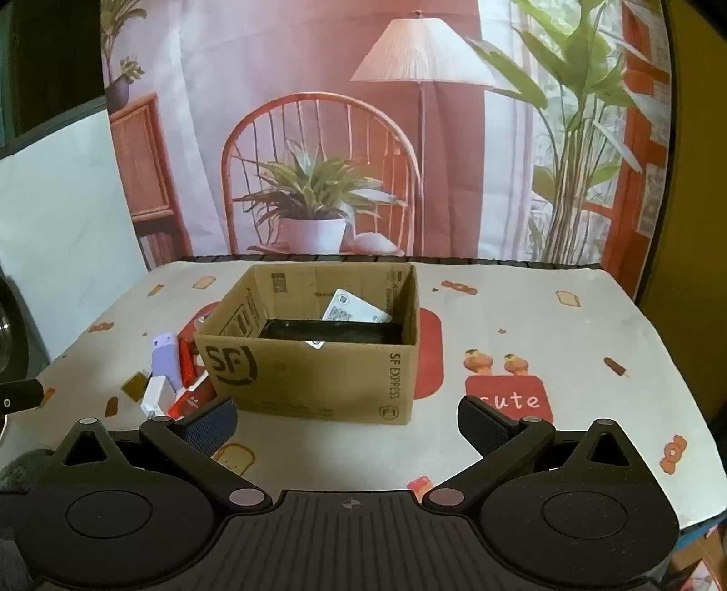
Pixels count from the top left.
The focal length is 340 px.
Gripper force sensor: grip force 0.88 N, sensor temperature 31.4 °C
Q: Checking: how far is the table located at (568,345) from my camera right now? Answer in millimeters. A rough figure will do. Digits only.
A: 405
Q: At what distance from the camera does the white card located at (355,309) appear? Answer in millimeters. A rough figure will do. Digits only.
A: 431
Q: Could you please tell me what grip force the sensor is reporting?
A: 0.88 N
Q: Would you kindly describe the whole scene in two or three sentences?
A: An open cardboard box stands on a table with a pale, patterned covering, with a few small objects in white, purple and red to its left. Behind the table hangs a printed backdrop showing a chair, a lamp and potted plants. The dark jaws of a gripper reach in from the bottom of the view.
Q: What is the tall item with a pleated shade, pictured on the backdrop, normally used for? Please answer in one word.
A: Lighting
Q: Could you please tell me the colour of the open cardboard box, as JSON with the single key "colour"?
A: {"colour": "brown"}
